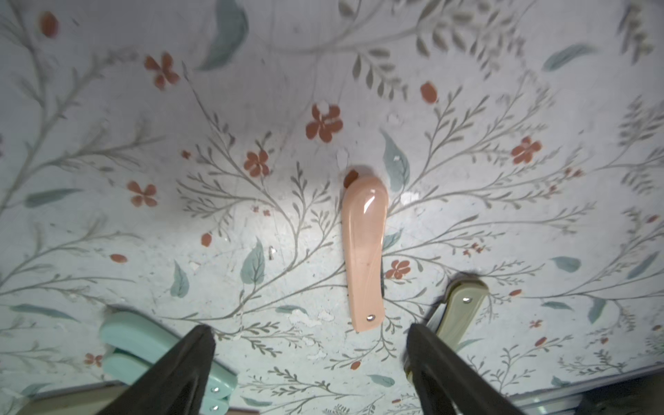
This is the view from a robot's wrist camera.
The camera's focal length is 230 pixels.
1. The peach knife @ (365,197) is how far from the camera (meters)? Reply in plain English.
The z-distance from the camera to the peach knife @ (365,197) is 0.12 m.
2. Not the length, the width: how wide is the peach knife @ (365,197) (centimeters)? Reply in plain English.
From the image, the width of the peach knife @ (365,197) is estimated at 2 cm.
